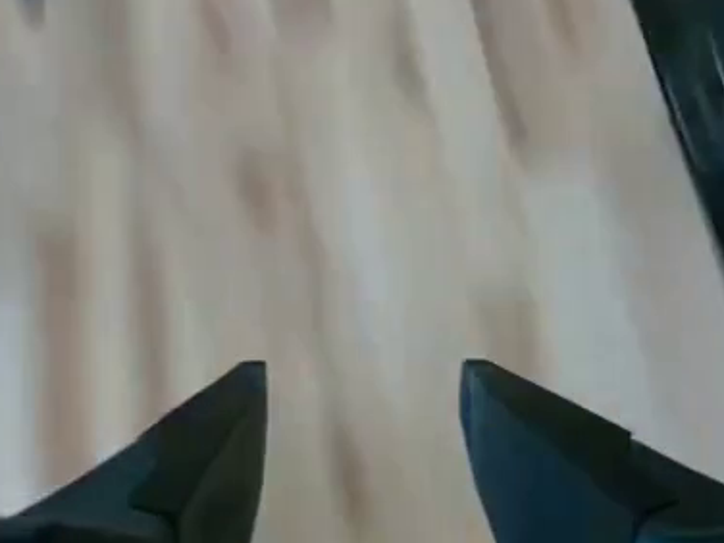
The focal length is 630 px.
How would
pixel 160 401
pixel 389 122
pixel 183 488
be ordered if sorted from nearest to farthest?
1. pixel 183 488
2. pixel 160 401
3. pixel 389 122

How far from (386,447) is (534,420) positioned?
26.9 centimetres

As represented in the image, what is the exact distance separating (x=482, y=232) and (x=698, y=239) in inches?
4.59

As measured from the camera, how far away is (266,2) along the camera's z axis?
1.415 feet

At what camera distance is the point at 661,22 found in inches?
15.64

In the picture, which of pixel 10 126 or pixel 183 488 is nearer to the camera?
pixel 183 488

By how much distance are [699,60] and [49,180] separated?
1.373 feet

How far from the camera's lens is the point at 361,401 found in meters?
0.348

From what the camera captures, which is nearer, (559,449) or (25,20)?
(559,449)

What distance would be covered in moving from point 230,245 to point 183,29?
167 millimetres

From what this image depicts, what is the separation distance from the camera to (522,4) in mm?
411

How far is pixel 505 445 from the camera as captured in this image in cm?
8.9

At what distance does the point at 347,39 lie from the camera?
16.37 inches

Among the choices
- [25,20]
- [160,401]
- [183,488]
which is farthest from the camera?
[25,20]

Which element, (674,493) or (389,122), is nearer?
(674,493)

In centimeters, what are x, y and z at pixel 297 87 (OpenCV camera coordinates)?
(-4.3, -12.1, 41.0)

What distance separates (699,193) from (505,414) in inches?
13.04

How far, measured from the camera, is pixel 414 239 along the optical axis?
0.373 m

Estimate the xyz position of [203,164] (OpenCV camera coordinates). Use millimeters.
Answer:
(-104, -69, 400)

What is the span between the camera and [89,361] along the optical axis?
369 millimetres

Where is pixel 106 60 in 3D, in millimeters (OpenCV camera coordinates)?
(-181, -149, 431)

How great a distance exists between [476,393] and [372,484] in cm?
25.4

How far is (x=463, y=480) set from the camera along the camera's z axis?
33.3 centimetres
